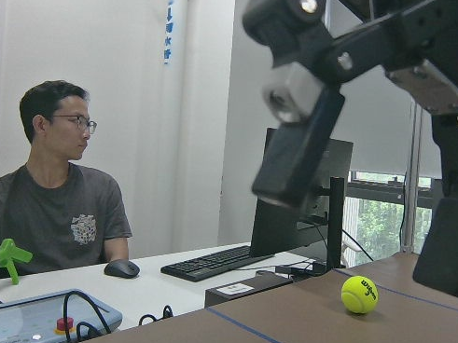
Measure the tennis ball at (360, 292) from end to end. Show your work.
Physical size: about 6.7 cm
Opposite edges: (360, 276), (360, 313)
Size in the image = 313 - 276 = 37 px
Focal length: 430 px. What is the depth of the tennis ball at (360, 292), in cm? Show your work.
Distance from the camera = focal length * physical size / size in the image = 430 * 6.7 / 37 = 77.9 cm
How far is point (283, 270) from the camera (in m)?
1.25
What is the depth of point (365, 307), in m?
0.80
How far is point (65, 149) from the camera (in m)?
1.37
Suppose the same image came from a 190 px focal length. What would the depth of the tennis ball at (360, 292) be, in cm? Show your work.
Distance from the camera = focal length * physical size / size in the image = 190 * 6.7 / 37 = 34.4 cm
